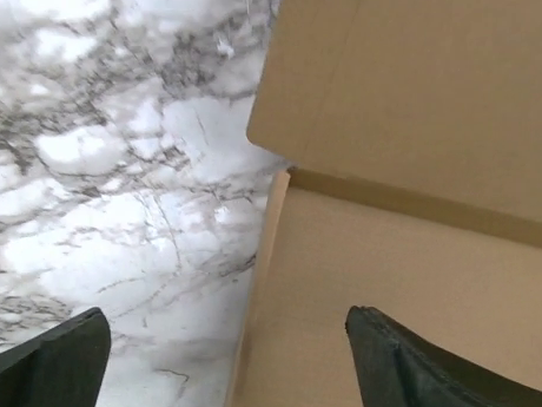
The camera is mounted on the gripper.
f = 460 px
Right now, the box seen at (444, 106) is 0.116 m from the gripper tips.
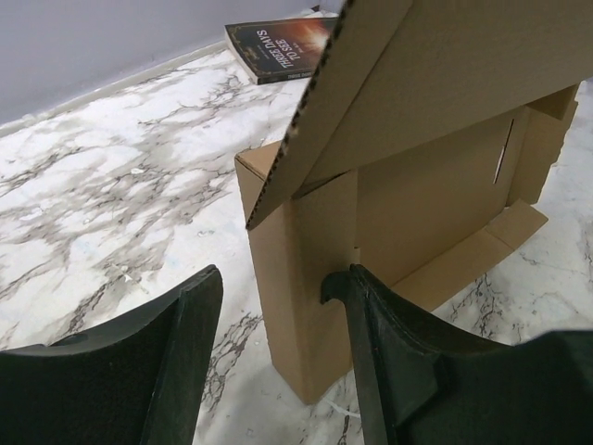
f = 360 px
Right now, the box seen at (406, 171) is 0.087 m from the gripper tips.
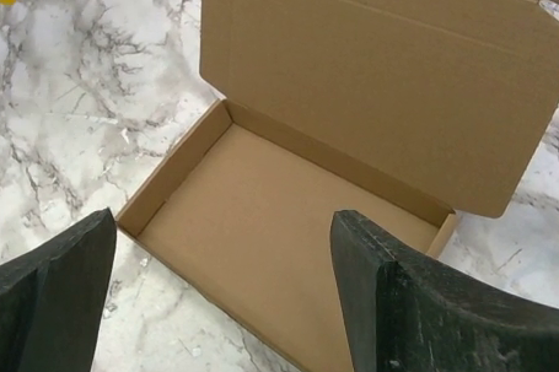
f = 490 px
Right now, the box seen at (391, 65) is 0.181 m from the gripper tips.
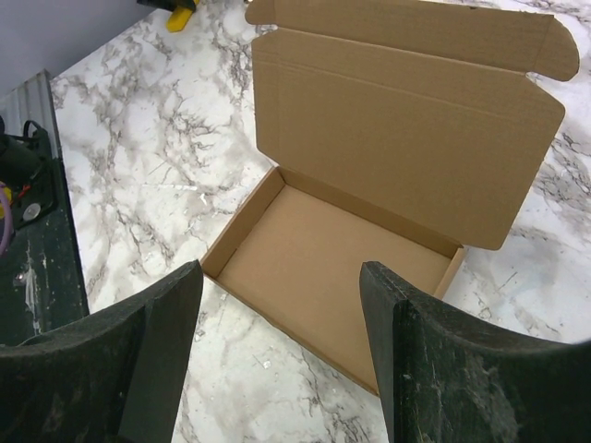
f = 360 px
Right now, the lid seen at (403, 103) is 0.172 m from the gripper tips.
